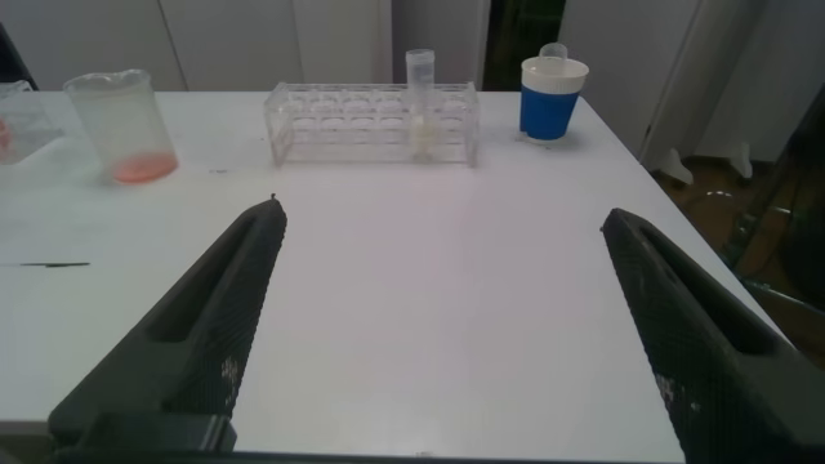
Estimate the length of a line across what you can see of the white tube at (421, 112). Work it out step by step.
Actual span ≈ 12.2 cm
Edges: (419, 49), (423, 161)
Apparent span = √((423 − 419)² + (161 − 49)²) = 112 px
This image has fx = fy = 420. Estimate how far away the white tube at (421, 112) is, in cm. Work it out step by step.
Distance = focal length × actual span / apparent span = 420 × 12.2 / 112 = 45.8 cm
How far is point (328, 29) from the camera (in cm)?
120.0
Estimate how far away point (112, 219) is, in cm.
41.6
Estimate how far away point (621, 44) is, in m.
1.424
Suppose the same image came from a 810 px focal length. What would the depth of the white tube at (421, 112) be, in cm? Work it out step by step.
Distance = focal length × actual span / apparent span = 810 × 12.2 / 112 = 88.2 cm
